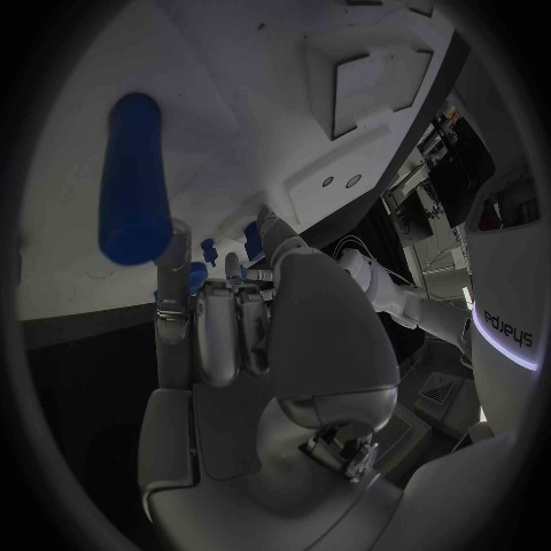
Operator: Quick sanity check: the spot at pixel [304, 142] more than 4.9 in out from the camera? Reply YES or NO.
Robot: NO
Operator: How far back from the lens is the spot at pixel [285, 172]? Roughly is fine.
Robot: 4 in
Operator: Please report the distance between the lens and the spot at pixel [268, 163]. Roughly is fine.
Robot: 4 in
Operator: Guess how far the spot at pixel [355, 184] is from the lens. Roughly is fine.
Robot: 7 in
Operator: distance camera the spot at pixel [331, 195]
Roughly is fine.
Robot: 7 in
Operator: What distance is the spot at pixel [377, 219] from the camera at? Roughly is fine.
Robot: 48 in
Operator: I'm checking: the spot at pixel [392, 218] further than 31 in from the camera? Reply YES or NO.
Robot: YES
